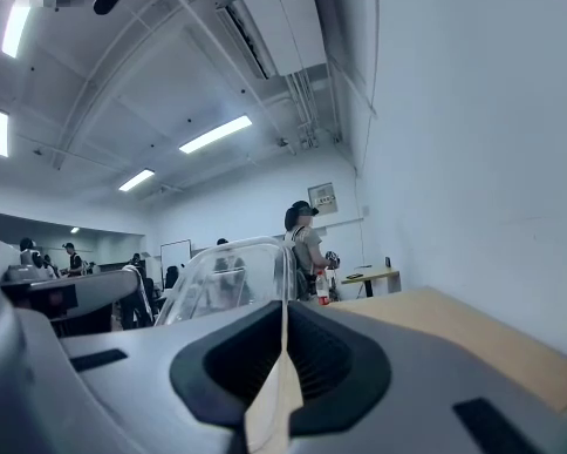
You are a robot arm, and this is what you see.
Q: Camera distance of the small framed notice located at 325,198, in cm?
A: I'd say 304.7 centimeters.
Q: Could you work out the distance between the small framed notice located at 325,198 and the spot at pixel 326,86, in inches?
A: About 70.5 inches.
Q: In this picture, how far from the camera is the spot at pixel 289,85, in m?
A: That's 1.836 meters.
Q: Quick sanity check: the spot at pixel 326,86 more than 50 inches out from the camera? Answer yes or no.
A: Yes
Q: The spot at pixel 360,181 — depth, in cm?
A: 277.7 centimeters or so.
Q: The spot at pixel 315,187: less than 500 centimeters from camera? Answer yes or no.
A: Yes
